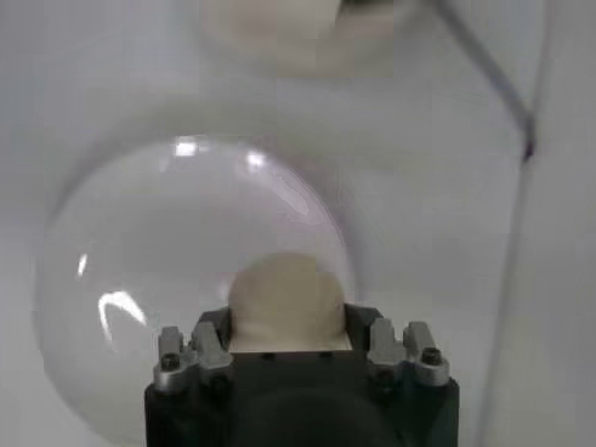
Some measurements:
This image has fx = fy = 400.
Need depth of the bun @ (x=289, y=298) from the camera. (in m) About 0.235 metres
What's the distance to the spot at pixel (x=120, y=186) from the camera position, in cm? About 39.8 centimetres
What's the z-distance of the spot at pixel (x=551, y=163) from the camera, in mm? About 442 millimetres
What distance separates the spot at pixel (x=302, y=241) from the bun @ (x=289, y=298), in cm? About 19.9 centimetres
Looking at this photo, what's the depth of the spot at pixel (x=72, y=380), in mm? About 396 millimetres
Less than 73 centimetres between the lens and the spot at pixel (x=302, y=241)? Yes
